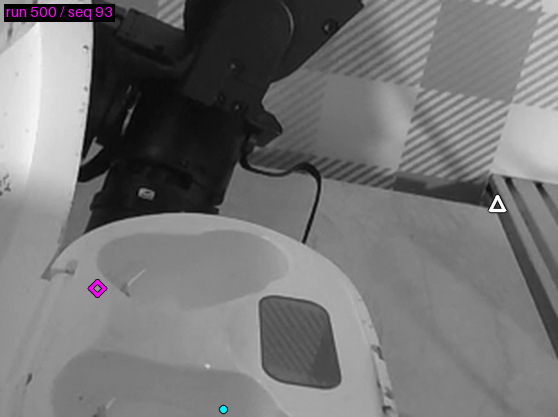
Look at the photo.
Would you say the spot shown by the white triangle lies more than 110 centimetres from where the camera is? No
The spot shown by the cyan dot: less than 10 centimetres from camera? Yes
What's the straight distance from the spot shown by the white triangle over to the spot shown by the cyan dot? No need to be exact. 65 centimetres
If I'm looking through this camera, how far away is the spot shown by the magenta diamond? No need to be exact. 8 centimetres
